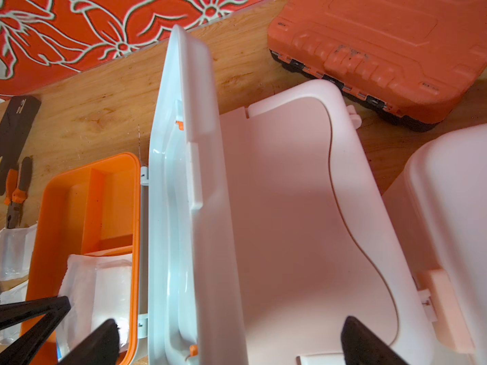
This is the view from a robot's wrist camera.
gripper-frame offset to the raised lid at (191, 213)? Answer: 2.0 centimeters to the left, 3.6 centimeters up, 3.0 centimeters forward
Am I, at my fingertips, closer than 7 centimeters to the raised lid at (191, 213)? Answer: Yep
